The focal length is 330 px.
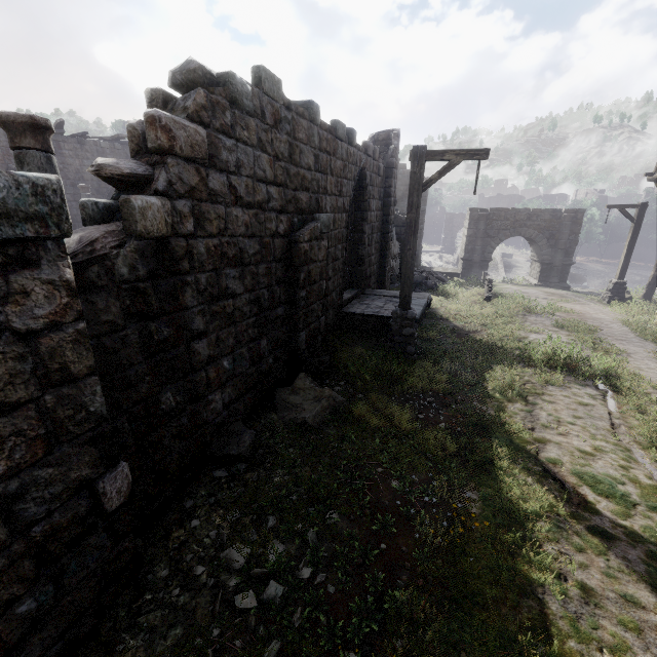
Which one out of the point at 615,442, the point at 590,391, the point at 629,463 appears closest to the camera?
the point at 629,463

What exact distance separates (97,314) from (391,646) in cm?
371

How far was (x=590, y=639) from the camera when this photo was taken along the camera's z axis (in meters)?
2.68

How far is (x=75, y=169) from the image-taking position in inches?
806

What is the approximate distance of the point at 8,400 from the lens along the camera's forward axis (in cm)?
210

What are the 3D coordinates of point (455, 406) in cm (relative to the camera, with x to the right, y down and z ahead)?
(242, 148, 627)

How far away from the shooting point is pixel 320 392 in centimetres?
606

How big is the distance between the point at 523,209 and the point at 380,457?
26021 millimetres

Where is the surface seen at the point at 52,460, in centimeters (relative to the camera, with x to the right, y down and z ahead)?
(-199, 95, 238)

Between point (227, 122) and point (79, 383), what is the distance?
3556 mm

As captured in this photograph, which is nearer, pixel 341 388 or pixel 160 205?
pixel 160 205

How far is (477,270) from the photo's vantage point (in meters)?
26.0

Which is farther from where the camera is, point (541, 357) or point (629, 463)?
point (541, 357)

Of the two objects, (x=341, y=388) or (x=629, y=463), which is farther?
(x=341, y=388)

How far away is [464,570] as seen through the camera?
323cm

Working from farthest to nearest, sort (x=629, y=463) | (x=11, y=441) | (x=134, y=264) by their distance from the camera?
(x=629, y=463) → (x=134, y=264) → (x=11, y=441)

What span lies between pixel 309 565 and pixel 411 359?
17.3 ft

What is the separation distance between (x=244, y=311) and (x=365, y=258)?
7.97 metres

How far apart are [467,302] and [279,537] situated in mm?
12751

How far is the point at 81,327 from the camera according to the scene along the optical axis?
8.05 ft

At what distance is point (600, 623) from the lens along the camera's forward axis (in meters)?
2.78

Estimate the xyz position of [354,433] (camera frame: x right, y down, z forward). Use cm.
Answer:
(42, 169, 527)

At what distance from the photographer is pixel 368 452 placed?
4.89m
